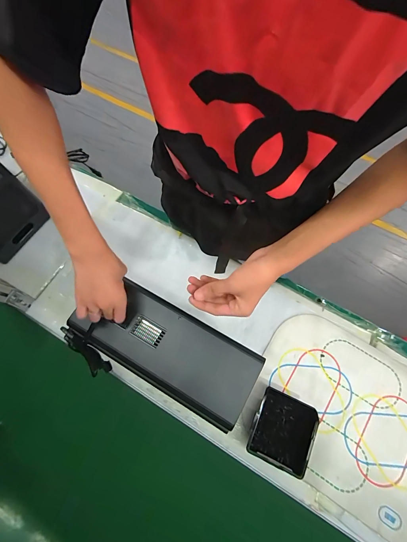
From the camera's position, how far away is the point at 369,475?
0.585m

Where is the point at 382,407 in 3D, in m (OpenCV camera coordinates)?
(0.411, 0.313, 0.629)

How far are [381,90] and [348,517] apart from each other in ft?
2.464

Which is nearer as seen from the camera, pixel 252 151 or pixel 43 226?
pixel 252 151

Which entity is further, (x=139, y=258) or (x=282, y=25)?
(x=139, y=258)

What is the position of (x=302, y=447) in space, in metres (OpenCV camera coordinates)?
(0.203, 0.362, 0.561)

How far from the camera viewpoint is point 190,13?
8.00 inches

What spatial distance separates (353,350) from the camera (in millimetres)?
670

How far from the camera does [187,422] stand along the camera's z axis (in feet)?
2.074

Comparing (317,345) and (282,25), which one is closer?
(282,25)

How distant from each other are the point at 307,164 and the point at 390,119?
0.081 meters

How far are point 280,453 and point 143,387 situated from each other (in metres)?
0.332

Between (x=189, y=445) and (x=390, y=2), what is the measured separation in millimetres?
1338

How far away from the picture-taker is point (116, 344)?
0.483 m

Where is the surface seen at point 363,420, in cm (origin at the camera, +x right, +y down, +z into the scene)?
(36.3, 33.9, 61.9)

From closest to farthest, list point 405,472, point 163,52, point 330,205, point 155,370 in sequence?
1. point 163,52
2. point 330,205
3. point 155,370
4. point 405,472

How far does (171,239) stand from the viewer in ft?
2.508

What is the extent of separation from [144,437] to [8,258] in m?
0.825

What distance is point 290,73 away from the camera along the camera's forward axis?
0.199 m

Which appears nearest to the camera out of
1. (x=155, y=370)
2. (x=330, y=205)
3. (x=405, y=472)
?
(x=330, y=205)

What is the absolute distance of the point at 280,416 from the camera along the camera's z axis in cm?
59.7

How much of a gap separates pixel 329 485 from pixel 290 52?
0.741 m

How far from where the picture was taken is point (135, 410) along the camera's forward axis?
3.672 ft
